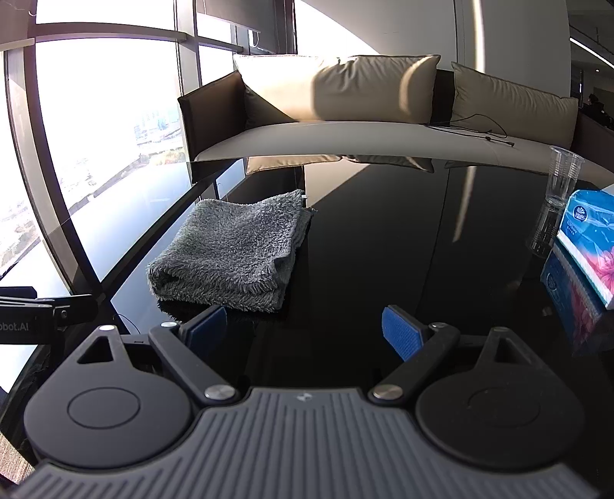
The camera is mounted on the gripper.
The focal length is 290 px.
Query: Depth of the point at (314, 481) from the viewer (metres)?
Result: Around 0.035 metres.
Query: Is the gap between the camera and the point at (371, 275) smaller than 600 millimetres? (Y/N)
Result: Y
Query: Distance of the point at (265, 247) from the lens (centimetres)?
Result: I'd estimate 27.5 centimetres.
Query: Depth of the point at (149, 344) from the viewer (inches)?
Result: Somewhere near 3.0 inches.
